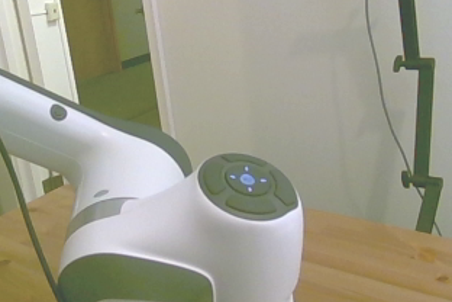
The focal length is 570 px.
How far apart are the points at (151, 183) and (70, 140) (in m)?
0.079
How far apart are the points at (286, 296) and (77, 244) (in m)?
0.152
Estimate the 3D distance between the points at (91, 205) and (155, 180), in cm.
5.2
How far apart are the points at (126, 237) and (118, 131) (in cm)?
11.6
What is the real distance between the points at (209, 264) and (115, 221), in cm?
7.1
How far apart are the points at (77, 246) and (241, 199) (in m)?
0.117
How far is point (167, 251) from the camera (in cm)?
37.7
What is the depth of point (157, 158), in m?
0.459
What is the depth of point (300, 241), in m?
0.391
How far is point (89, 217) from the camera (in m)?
0.406
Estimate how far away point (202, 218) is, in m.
0.369
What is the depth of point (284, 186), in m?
0.387
